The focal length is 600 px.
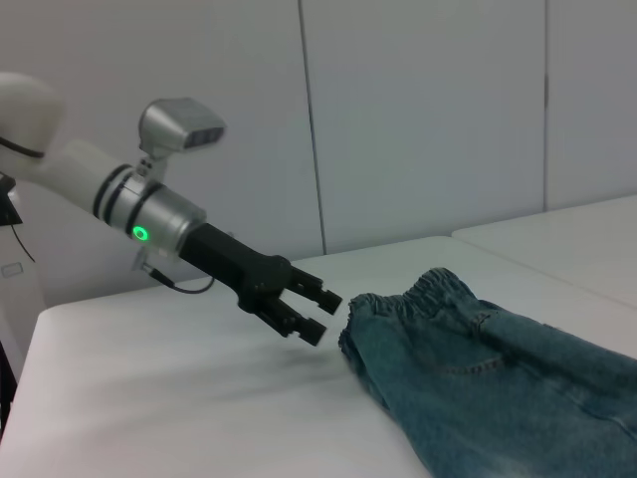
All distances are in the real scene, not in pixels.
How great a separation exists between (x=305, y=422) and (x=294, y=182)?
0.468 m

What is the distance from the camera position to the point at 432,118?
92.9cm

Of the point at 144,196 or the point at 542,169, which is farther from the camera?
the point at 542,169

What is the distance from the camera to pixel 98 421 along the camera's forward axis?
512mm

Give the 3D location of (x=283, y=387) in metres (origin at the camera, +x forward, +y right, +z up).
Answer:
(0.535, -0.037, -0.131)

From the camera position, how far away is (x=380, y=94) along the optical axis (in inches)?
35.07

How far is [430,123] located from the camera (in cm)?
93.0

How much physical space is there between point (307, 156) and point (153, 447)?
51.1 cm

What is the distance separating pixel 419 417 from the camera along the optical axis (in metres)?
0.452

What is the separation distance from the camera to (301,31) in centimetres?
82.9

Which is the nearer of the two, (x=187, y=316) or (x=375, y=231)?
(x=187, y=316)

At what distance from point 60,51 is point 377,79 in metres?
0.424

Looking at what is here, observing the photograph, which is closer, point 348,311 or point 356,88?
point 348,311

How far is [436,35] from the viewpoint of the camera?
35.25 inches

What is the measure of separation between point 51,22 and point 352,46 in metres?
0.390

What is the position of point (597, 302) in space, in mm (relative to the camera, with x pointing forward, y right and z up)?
(650, 291, -66)

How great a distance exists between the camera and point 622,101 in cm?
103.3
